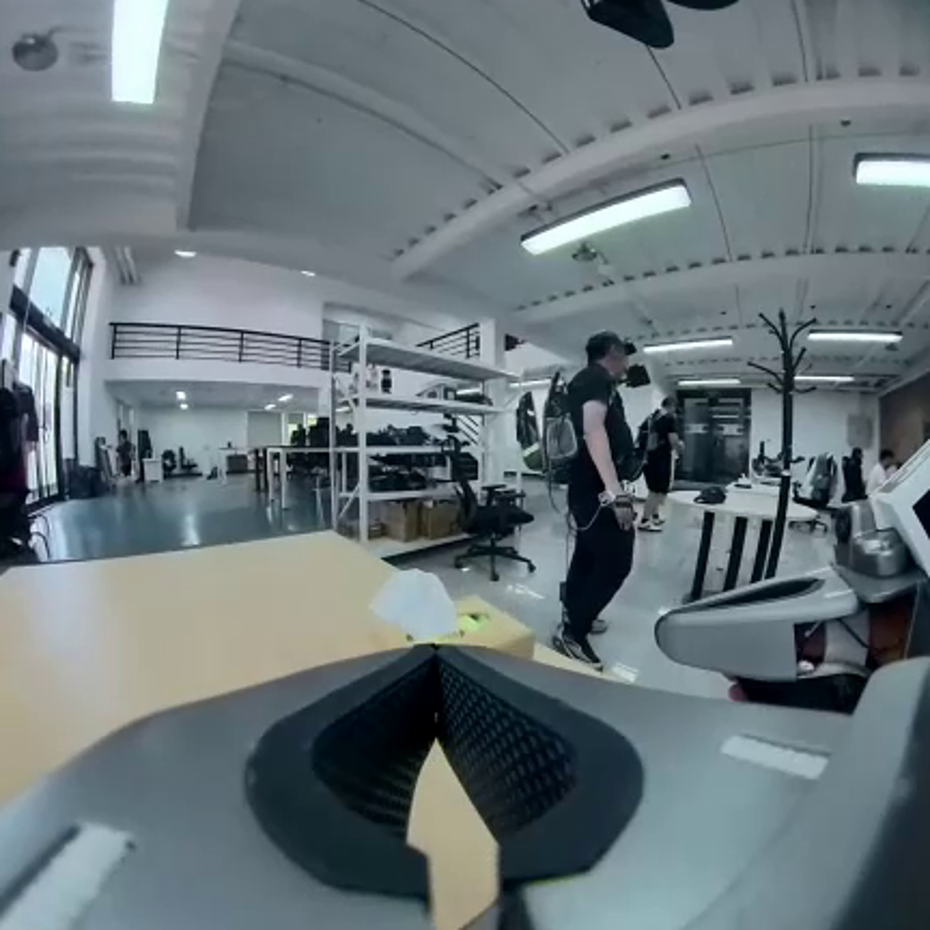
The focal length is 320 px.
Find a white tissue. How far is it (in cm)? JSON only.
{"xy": [414, 599], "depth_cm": 36.4}
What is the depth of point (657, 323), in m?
3.760
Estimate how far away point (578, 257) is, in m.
2.032
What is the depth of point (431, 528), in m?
2.833
